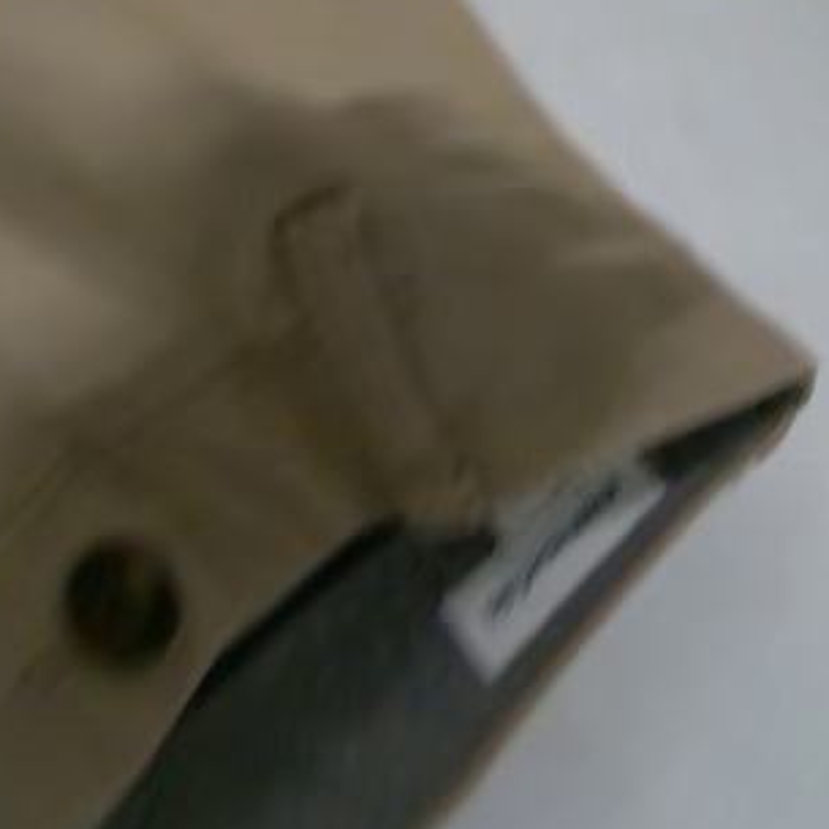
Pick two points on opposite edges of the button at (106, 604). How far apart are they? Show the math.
True size ≈ 1.8 cm
Opposite edges: (63, 604), (180, 604)
Apparent size = 180 - 63 = 117 px
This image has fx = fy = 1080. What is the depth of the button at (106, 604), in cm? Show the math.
Distance = focal length * true size / apparent size = 1080 * 1.8 / 117 = 16.6 cm
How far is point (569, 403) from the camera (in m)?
0.197
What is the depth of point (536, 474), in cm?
18.7
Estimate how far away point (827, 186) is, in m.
0.386
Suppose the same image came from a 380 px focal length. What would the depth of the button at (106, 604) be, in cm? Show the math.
Distance = focal length * true size / apparent size = 380 * 1.8 / 117 = 5.8 cm
